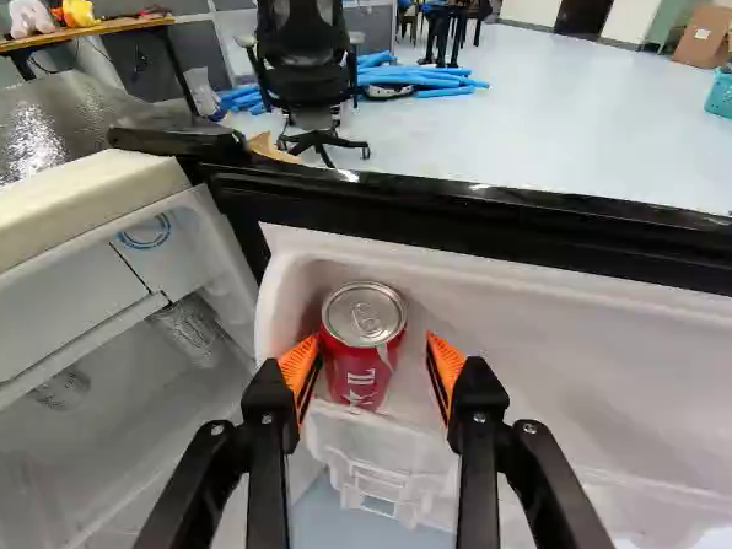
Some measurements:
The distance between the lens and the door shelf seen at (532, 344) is 7.4 inches.
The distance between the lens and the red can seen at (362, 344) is 6.7 inches.
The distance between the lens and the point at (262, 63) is 61.1 inches.
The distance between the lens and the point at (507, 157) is 78.1 inches.
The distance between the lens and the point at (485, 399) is 4.9 inches.
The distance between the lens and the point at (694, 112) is 103.3 inches.
